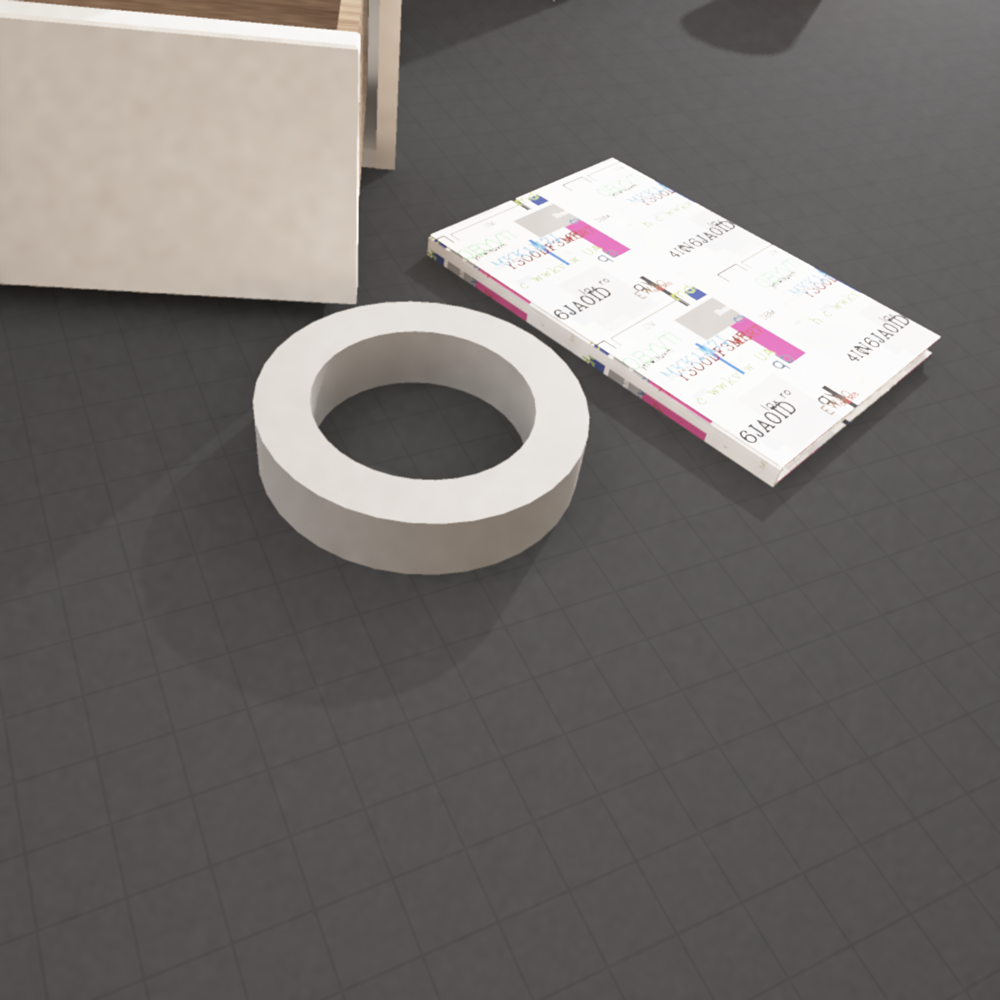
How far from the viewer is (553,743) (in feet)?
0.891

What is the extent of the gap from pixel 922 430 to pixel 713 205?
0.172m

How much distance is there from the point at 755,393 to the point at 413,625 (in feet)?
0.552

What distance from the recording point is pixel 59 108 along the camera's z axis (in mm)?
320

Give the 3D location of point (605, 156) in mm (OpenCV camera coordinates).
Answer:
(56, -182, 517)

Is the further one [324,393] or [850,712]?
[324,393]

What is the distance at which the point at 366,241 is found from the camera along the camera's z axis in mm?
435

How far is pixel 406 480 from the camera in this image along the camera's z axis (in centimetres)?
30.2

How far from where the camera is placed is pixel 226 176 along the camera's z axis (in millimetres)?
341

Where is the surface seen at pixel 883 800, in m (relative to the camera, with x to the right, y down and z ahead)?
(0.107, 0.083, 0.271)

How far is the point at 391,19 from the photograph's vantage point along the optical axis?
43.1cm

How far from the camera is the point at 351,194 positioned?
1.145 feet

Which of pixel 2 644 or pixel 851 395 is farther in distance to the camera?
pixel 851 395

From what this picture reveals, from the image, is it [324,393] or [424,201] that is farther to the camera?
[424,201]

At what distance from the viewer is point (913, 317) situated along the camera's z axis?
0.443 m

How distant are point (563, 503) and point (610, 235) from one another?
0.565 ft

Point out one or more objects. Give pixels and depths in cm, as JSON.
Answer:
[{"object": "book", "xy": [688, 312], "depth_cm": 40.8}]

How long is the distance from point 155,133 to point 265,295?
0.071 m
